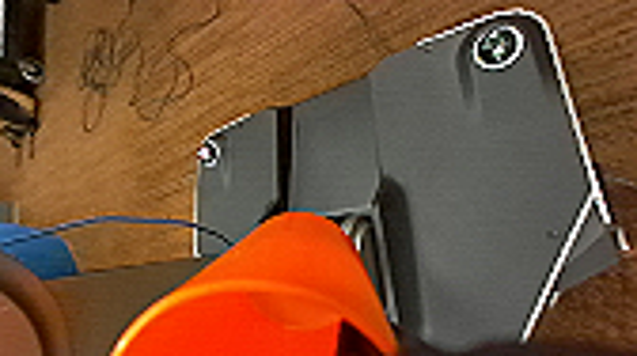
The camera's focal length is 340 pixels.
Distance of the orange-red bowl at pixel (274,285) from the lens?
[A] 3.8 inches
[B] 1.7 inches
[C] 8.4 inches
[A] 3.8 inches
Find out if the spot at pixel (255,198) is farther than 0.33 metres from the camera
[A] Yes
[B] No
[A] Yes
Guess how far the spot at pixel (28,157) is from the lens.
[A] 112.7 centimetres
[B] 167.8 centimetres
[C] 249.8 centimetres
[B] 167.8 centimetres
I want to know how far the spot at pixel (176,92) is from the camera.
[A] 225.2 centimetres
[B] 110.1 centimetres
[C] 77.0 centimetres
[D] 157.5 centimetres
[B] 110.1 centimetres
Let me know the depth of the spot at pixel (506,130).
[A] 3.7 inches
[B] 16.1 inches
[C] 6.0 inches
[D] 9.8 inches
[B] 16.1 inches
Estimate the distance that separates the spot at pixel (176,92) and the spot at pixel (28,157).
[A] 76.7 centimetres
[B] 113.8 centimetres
[B] 113.8 centimetres
